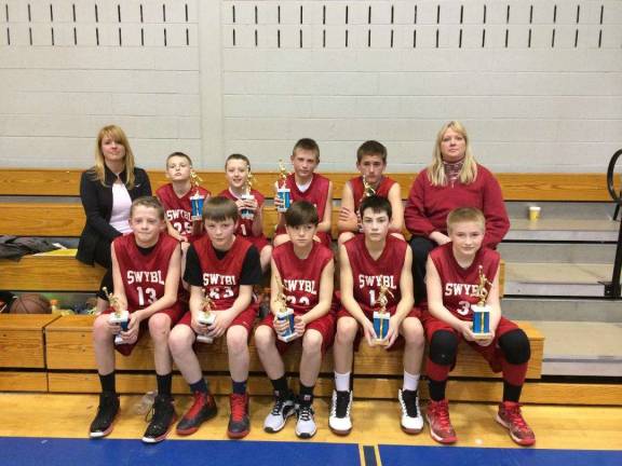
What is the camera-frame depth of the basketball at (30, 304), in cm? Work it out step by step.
Opposite edges: (9, 310), (51, 309)
Physical size across the line of sight ~ 25.6 cm
Apparent size = sqrt((51 - 9)**2 + (310 - 309)**2) = 42 px
Focal length ~ 500 px
Distance from the camera = focal length * physical size / apparent size = 500 * 25.6 / 42 = 304.8 cm
